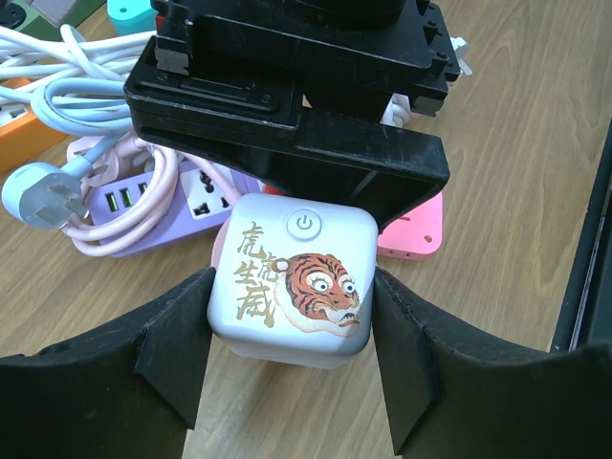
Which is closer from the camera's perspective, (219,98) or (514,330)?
(219,98)

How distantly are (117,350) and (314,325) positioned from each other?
0.062 m

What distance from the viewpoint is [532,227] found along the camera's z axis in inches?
11.72

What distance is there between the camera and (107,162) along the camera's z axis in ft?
0.858

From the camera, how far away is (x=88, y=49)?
26.1 centimetres

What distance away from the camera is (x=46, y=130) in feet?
0.961

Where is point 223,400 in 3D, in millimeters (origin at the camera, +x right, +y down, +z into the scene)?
(-54, 105, 236)

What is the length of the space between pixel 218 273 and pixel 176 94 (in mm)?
57

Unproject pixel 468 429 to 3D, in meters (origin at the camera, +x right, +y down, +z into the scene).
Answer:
(0.027, 0.033, 0.063)

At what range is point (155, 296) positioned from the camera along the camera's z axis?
0.858 ft

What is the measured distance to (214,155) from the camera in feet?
0.397

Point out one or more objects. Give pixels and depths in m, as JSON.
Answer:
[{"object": "white cube socket", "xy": [292, 282], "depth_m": 0.124}]

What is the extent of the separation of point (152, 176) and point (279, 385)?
6.42 inches

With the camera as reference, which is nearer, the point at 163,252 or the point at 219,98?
the point at 219,98

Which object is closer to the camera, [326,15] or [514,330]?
[326,15]

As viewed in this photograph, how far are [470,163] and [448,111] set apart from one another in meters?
0.058

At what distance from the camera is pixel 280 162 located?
0.431 feet

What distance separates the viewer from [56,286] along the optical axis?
261 millimetres
